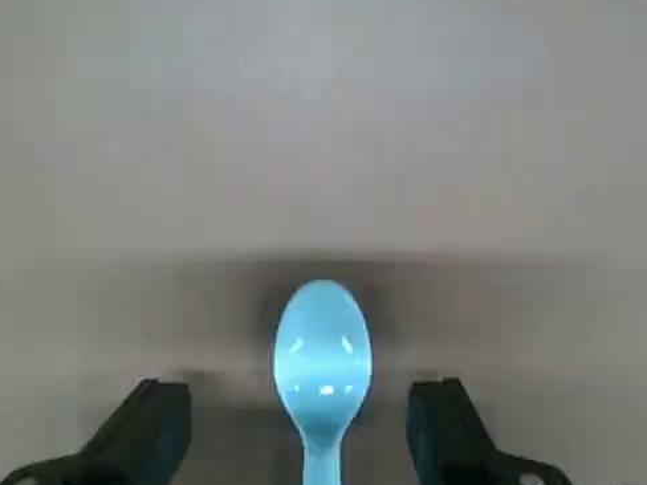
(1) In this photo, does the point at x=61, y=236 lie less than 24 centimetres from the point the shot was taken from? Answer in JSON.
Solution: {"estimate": true}
